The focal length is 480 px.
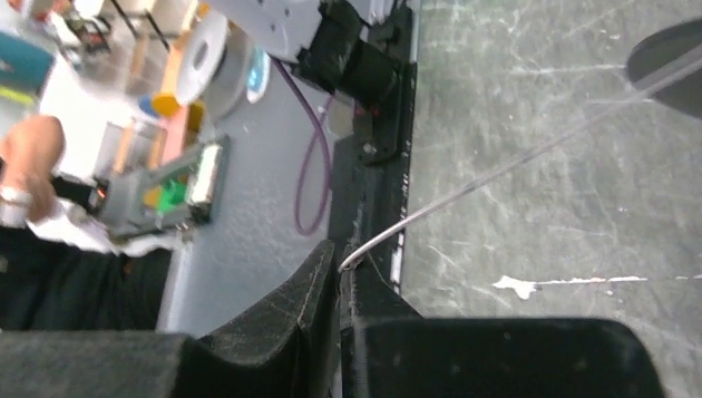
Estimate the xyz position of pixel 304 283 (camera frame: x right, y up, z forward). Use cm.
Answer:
(-1.0, -1.8, 10.6)

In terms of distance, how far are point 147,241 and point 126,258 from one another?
0.098 m

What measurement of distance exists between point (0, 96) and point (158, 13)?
0.930 metres

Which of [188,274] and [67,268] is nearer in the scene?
[188,274]

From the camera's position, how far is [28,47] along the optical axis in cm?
244.5

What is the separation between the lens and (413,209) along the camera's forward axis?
0.490 meters

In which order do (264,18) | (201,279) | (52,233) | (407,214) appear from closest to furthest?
(264,18), (407,214), (201,279), (52,233)

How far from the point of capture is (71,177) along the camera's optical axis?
106.0 cm

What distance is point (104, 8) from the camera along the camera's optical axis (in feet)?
8.415

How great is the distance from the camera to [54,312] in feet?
3.399

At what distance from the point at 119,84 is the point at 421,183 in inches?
102.78

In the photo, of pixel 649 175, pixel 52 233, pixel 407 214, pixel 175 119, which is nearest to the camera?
pixel 649 175

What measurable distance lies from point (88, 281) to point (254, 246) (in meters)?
0.607

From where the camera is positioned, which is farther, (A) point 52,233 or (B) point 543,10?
(A) point 52,233

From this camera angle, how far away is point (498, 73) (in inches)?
17.96

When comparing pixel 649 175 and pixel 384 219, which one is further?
pixel 384 219

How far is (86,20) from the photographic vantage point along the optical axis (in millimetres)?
2469

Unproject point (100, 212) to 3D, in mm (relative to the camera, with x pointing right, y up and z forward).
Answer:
(-545, -29, 1061)

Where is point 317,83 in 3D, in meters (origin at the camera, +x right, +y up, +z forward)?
(-0.035, 0.119, 0.498)

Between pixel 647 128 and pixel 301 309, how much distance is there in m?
0.341

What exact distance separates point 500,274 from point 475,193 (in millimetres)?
80

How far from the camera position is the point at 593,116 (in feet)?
1.224

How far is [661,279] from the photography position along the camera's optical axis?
1.010 ft
